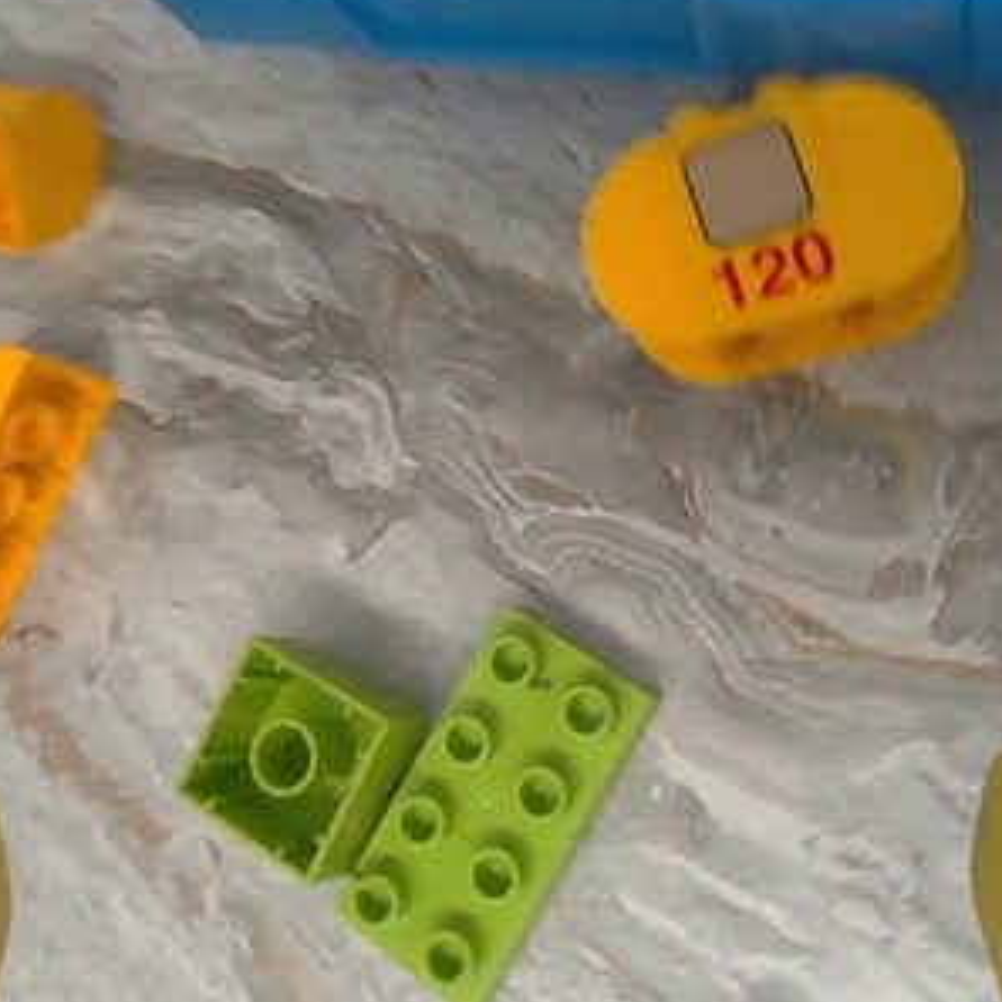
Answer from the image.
Query: Cutting the photo along a vertical line between the green brick at column 517, row 764 and the rounded orange lego at column 781, row 234, which half, right or left, would the green brick at column 517, row 764 end up in? Format: JSON
Result: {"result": "left"}
Query: Would a rightward swipe starting at the green brick at column 517, row 764, as seen by the camera, head toward the rounded orange lego at column 781, row 234? Format: JSON
Result: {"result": "yes"}
Query: Turn the image upside down: which of the green brick at column 517, row 764 or the rounded orange lego at column 781, row 234 would now appear lower? Format: JSON
Result: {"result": "the rounded orange lego"}
Query: Printing this photo line by line beginning at the top, would the green brick at column 517, row 764 start printing earlier than the rounded orange lego at column 781, row 234? Format: JSON
Result: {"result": "no"}
